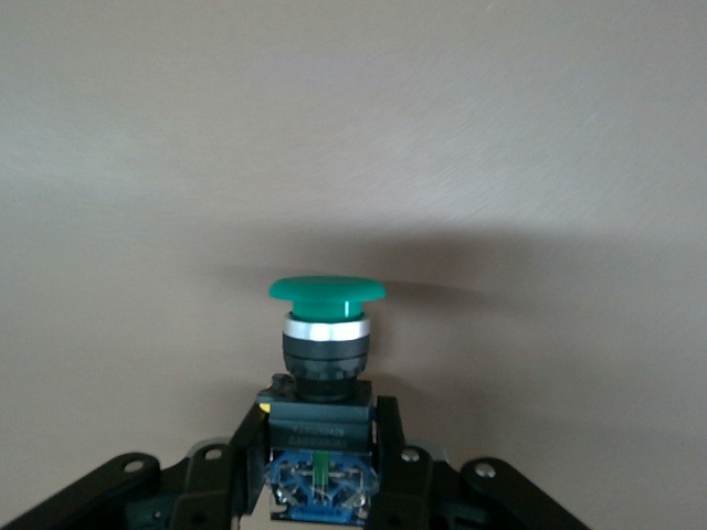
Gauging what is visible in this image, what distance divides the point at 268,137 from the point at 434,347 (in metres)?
0.107

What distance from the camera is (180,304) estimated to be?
7.39 inches

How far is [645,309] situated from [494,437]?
73 mm

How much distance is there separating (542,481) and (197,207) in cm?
17.8

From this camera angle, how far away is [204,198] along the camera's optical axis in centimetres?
18.1

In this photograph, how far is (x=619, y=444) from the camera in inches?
6.21

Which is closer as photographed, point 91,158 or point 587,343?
point 587,343

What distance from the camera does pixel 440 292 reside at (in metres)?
0.165

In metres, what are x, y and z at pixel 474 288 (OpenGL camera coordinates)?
(0.045, -0.008, -0.162)

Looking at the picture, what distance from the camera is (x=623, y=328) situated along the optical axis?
153 millimetres

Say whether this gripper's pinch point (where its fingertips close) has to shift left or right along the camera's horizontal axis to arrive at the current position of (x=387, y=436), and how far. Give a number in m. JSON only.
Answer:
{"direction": "right", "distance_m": 0.020}

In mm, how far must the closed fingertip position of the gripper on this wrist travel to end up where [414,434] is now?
37

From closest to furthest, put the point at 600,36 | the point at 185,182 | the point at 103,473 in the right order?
the point at 103,473 → the point at 600,36 → the point at 185,182

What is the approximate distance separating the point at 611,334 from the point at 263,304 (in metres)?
0.135

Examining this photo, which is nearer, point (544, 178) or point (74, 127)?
point (544, 178)

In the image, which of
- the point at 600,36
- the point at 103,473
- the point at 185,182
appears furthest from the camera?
the point at 185,182

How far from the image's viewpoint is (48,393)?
0.680 ft

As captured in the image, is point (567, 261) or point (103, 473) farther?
point (567, 261)

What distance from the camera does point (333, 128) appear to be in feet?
0.548

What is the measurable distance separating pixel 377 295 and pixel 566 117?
9.2cm

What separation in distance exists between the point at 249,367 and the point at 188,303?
39 mm

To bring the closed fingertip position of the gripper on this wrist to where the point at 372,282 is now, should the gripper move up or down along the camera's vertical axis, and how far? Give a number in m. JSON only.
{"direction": "up", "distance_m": 0.054}

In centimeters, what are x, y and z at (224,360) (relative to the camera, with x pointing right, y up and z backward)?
(-5.7, -4.1, -18.6)

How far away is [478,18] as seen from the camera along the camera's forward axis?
0.501 ft

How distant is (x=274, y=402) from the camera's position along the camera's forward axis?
0.137 m

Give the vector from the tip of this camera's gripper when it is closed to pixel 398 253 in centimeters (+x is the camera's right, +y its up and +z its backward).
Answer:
(2.7, 6.5, -0.3)

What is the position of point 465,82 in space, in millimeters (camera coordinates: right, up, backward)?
(40, 68, -156)
